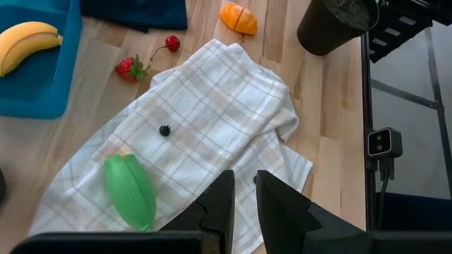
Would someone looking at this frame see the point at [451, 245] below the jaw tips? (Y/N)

Y

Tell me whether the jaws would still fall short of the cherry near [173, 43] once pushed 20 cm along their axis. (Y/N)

Y

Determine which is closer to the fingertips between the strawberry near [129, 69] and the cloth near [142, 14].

strawberry

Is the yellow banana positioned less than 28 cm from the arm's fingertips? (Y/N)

N

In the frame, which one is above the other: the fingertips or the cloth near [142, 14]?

the cloth near [142, 14]

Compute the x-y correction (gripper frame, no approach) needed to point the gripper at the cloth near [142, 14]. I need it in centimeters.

left: 14.5, up: 10.9

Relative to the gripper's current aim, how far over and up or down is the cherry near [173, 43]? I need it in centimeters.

left: 9.5, up: 6.6

